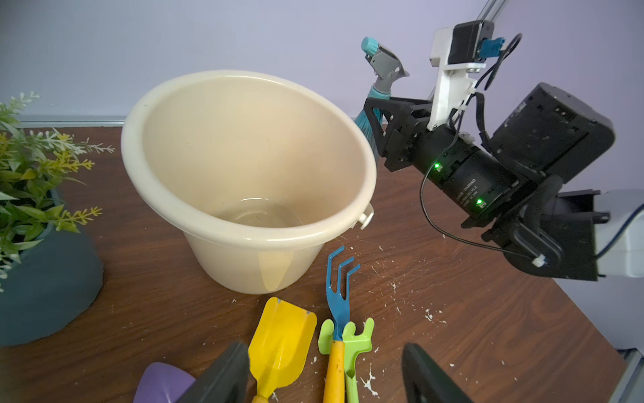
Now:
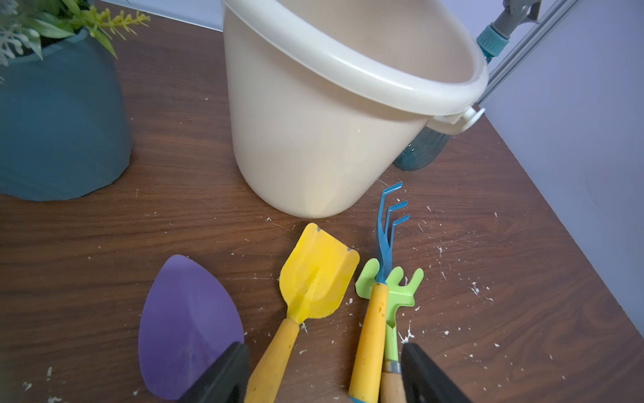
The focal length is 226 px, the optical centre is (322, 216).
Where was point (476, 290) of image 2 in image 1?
[430, 317]
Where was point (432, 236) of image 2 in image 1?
[385, 275]
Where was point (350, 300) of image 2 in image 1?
[314, 359]
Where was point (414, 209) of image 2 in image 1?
[367, 252]
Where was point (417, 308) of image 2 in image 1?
[376, 350]
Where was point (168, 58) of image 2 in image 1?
hidden
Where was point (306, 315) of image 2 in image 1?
[275, 385]
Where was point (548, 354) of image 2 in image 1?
[501, 360]
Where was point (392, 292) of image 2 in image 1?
[351, 341]
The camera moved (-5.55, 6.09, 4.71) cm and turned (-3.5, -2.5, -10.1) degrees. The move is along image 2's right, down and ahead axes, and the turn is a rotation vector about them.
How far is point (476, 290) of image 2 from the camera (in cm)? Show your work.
Same point in image 1: (430, 317)
Lens distortion: small, but non-square pixels can throw off triangulation
Depth ≈ 31.8 cm
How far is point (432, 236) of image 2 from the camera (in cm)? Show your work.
Same point in image 1: (385, 275)
Lens distortion: small
Corrected for the turn = (385, 275) rotated by (3.5, 2.5, 10.1) degrees = (385, 272)
Parallax in x = 385 - 432 = -47 px
Pixels from centre = 385 - 322 = 63 px
Depth = (focal length × move right - pixels from centre × move ahead) / parallax = (226 × (-5.55) - 63 × 4.71) / (-47) = (-1254.3 - 296.73) / (-47) = -1551.03 / (-47) = 33.0 cm
